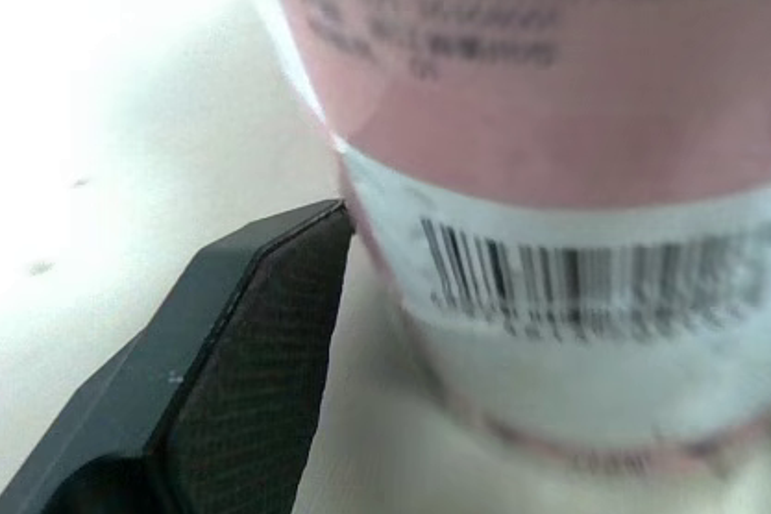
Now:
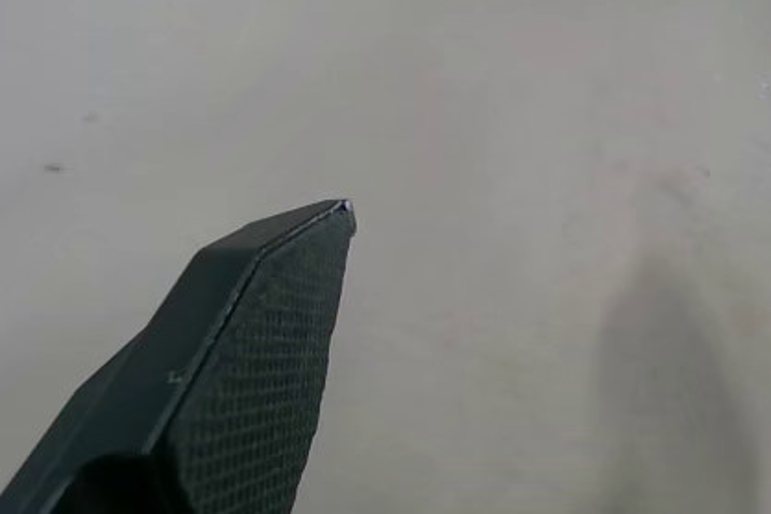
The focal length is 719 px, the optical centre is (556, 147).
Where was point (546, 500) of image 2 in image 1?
out of view
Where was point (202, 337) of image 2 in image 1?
on the gripper
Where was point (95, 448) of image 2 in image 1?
on the gripper
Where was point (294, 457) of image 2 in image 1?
on the gripper
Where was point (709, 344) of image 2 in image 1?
out of view
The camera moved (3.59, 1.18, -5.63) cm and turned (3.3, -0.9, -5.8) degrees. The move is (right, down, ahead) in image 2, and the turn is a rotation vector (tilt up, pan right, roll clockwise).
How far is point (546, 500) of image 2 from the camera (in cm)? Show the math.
In image 1: out of view, so can't triangulate
Estimated depth ≈ 10.5 cm
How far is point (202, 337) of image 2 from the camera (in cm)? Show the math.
In image 1: it moves with the camera, so can't triangulate
Estimated depth ≈ 6.3 cm
